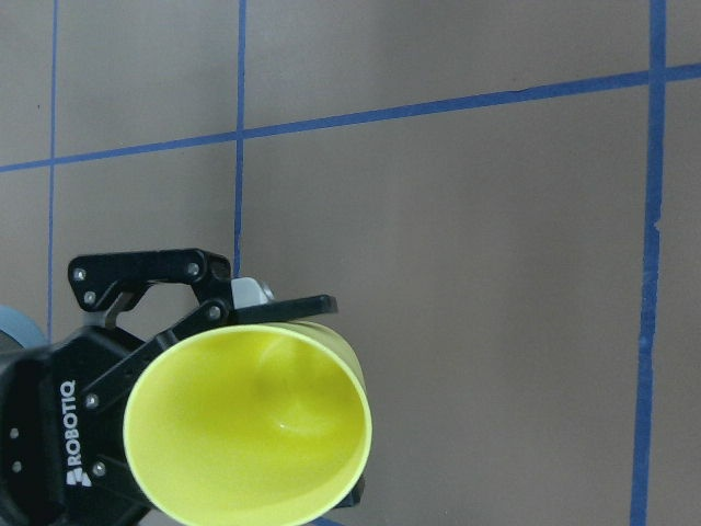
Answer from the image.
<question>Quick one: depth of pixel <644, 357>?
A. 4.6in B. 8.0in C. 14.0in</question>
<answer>C</answer>
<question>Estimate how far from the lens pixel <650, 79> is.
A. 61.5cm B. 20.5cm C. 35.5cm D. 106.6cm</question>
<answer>C</answer>
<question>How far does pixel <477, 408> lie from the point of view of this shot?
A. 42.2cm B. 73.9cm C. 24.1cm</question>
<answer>A</answer>
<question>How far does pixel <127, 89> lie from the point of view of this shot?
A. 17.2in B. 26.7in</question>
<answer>B</answer>
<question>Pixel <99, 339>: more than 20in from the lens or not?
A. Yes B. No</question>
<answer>B</answer>
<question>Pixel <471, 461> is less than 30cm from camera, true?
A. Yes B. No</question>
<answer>B</answer>
